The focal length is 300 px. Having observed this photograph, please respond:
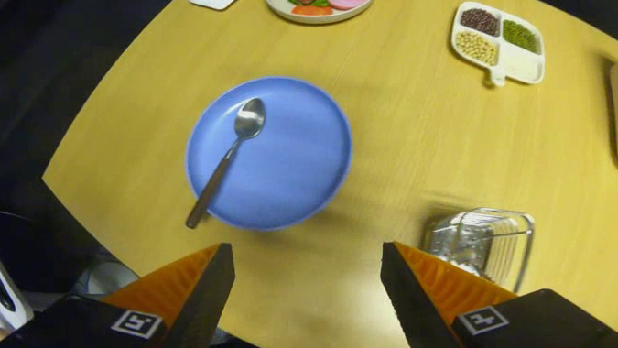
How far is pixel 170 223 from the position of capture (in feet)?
1.137

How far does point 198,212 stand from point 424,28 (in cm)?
43.8

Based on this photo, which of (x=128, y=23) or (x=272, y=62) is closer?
(x=272, y=62)

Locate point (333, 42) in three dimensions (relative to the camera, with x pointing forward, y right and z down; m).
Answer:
(0.403, 0.037, -0.221)

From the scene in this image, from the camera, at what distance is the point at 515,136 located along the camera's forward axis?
1.061 ft

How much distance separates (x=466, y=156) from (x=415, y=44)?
0.676 feet

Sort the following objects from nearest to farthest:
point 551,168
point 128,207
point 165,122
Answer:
point 551,168 → point 128,207 → point 165,122

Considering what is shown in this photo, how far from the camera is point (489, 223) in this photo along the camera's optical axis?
278mm

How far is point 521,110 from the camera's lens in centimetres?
33.2

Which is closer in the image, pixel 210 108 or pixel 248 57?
pixel 210 108

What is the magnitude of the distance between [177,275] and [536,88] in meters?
0.493

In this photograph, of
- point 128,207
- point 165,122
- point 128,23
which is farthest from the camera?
point 128,23

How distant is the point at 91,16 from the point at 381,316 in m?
1.026

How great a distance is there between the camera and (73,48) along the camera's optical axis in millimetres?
585

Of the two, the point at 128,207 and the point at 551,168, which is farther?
the point at 128,207

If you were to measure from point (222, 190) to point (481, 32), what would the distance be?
0.449 meters

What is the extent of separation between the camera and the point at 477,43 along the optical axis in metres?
0.351

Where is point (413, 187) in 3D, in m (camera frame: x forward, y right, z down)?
(0.324, 0.117, 0.019)

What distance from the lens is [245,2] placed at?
46.2cm

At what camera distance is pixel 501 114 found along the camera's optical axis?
13.20 inches

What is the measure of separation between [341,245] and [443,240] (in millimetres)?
107

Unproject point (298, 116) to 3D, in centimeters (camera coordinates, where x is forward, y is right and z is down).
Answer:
(36.3, -1.2, -8.0)

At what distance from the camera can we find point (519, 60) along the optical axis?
335mm
